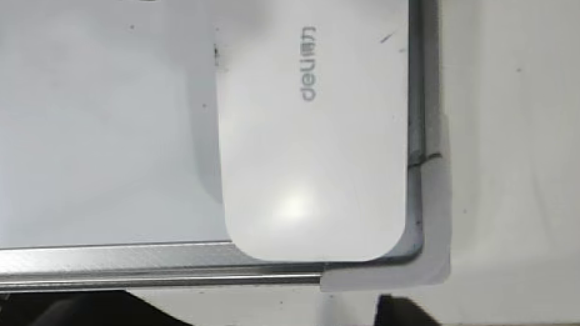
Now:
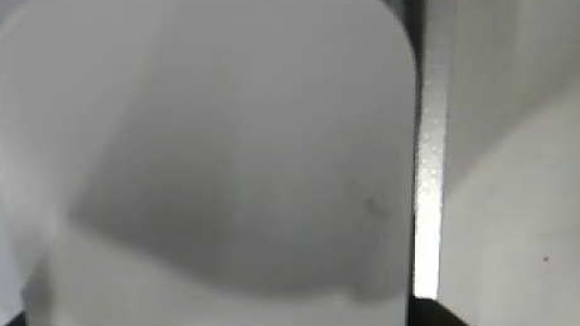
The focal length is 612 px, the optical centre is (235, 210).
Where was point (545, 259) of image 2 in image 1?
[519, 62]
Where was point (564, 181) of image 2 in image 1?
[524, 5]
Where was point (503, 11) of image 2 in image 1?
out of view
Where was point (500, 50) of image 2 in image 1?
out of view
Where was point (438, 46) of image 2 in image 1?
out of view
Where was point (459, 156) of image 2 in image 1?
out of view
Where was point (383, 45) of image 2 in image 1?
out of view
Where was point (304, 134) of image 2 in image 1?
out of view
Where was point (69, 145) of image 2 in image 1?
out of view
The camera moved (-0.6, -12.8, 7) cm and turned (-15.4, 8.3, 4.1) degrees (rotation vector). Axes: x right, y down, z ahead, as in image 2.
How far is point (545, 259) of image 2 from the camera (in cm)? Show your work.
Match in image 1: (519, 62)
Lens distortion: small
Corrected for the turn = (519, 62) rotated by (15.4, -8.3, -4.1) degrees = (424, -134)
Parallax in y = -134 − 259 = -393 px
Pixels from centre = -134 − 210 = -344 px
Depth = (focal length × move down − pixels from centre × move ahead) ÷ parallax = (612 × (-12.8) − (-344) × 7) ÷ (-393) = (-7833.6 − (-2408)) ÷ (-393) = -5425.6 ÷ (-393) = 13.8 cm
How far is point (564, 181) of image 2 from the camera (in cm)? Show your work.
Match in image 1: (524, 5)
Lens distortion: small
Corrected for the turn = (524, 5) rotated by (15.4, -8.3, -4.1) degrees = (431, -202)
Parallax in y = -202 − 181 = -383 px
Pixels from centre = -202 − 210 = -412 px
Depth = (focal length × move down − pixels from centre × move ahead) ÷ parallax = (612 × (-12.8) − (-412) × 7) ÷ (-383) = (-7833.6 − (-2884)) ÷ (-383) = -4949.6 ÷ (-383) = 12.9 cm
